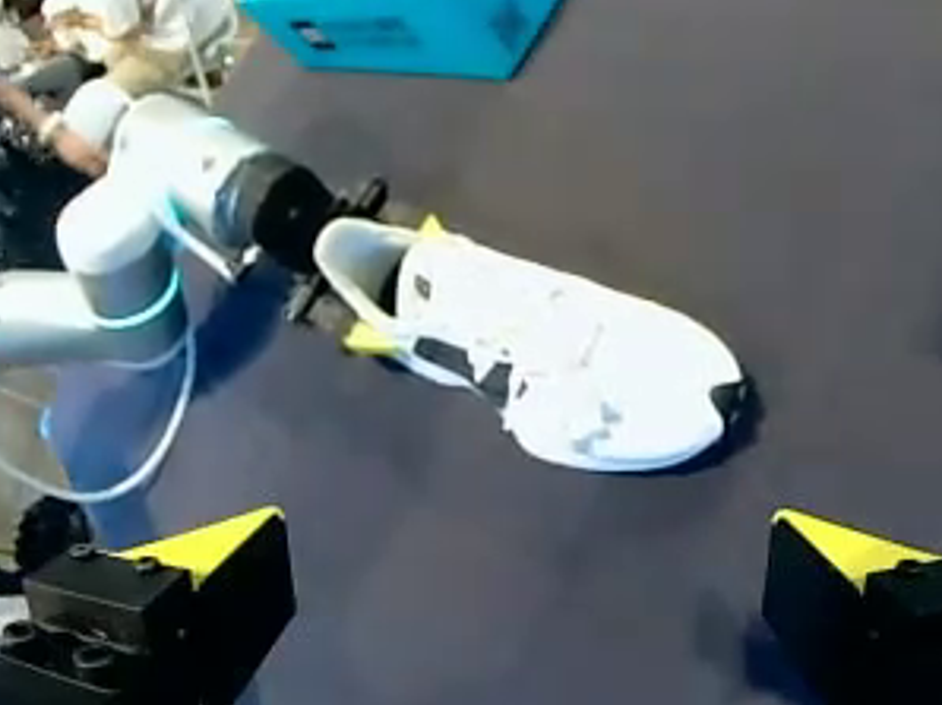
gripper aperture needed for the shoe near (602, 380) in centimeters? Answer: 9 cm.
